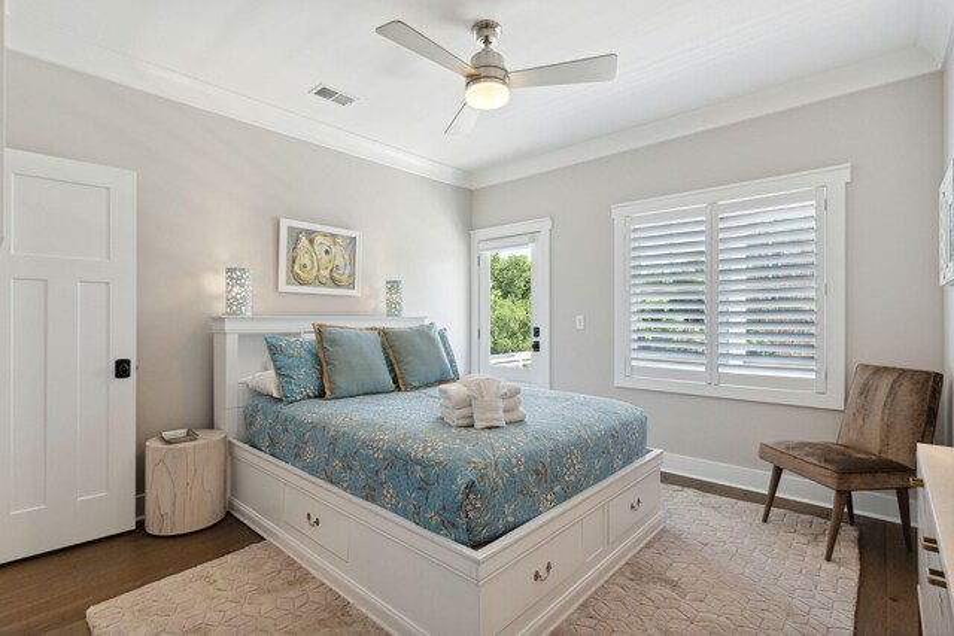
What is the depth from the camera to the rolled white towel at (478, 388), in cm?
234.2
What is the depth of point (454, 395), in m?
2.340
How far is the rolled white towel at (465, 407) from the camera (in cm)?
236.8
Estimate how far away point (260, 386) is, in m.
3.154
